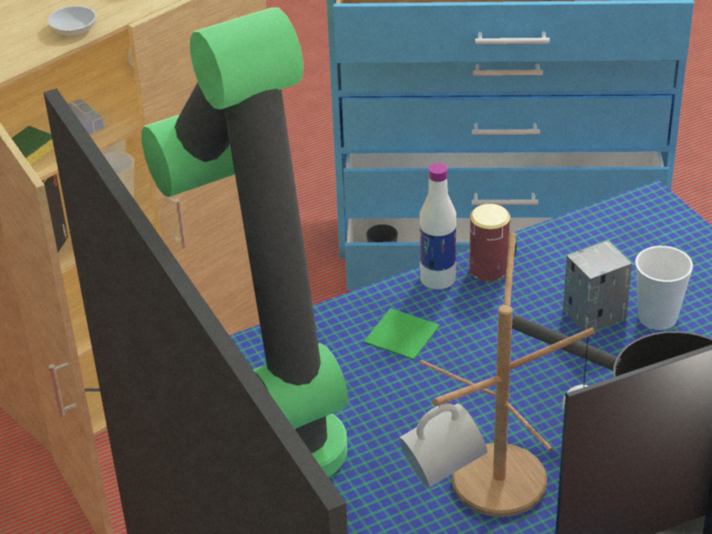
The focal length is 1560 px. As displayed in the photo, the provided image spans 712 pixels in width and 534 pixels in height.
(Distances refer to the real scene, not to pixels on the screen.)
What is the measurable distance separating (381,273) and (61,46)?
1105 millimetres

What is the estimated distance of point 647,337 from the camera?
2.370 m

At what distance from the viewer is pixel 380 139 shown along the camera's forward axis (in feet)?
11.930

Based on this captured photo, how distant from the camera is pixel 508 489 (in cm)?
227.5

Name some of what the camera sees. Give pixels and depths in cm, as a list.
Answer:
- mug (443, 443): 208.4 cm
- bottle (437, 232): 257.2 cm

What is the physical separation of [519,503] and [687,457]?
32.1 centimetres

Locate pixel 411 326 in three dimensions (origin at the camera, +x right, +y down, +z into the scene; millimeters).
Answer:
(92, 98, 2573)

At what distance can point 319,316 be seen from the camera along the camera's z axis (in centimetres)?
260.5

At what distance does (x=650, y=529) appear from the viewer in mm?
2078

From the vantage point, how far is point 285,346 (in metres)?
2.194

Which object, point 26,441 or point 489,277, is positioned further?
point 26,441

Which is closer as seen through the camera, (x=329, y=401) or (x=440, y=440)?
(x=440, y=440)

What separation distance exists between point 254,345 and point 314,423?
30.9cm

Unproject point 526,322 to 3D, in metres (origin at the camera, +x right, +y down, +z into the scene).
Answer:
(0.258, 0.084, 2.364)

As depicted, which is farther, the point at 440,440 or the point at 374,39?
the point at 374,39

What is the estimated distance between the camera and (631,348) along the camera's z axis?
2.364m

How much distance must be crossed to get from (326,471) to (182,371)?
0.443m

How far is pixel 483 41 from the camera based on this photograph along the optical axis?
128.72 inches
